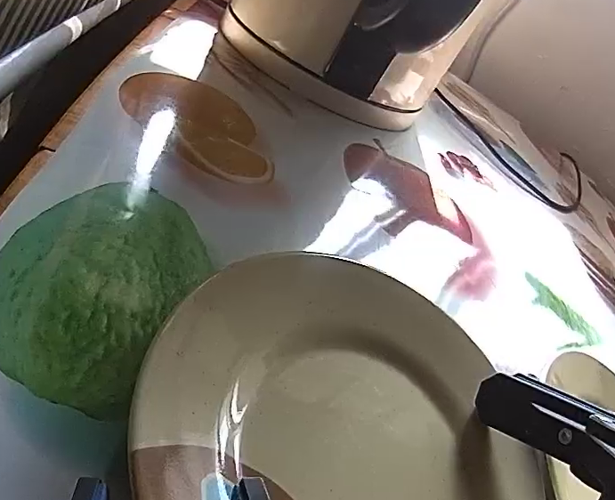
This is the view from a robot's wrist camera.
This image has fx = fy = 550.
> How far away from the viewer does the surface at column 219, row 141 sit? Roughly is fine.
235 mm
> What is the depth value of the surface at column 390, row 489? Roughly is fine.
151 mm
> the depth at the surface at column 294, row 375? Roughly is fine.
158 mm
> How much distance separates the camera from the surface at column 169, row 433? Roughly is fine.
118 mm
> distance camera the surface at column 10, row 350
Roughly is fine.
127 mm
